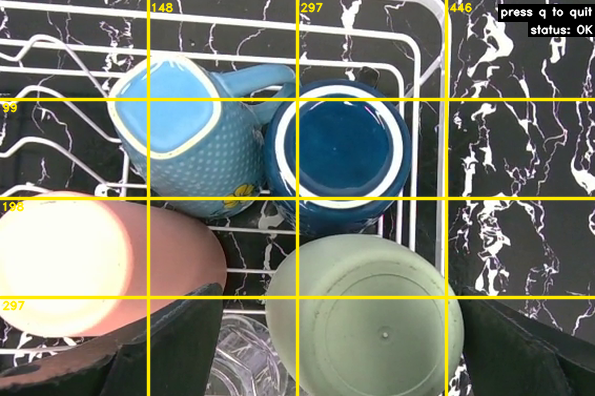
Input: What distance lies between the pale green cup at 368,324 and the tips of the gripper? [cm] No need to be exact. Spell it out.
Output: Three centimetres
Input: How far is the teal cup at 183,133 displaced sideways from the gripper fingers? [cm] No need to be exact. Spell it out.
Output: Left by seven centimetres
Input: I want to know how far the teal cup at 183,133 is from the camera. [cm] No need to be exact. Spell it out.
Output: Twenty centimetres
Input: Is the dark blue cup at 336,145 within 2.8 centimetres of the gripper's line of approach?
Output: Yes
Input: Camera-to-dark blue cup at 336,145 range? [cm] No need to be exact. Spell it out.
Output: Twenty-three centimetres
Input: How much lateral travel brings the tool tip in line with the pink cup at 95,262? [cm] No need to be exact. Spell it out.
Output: Left by ten centimetres
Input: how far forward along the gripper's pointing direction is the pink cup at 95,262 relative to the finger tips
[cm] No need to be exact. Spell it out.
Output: Two centimetres
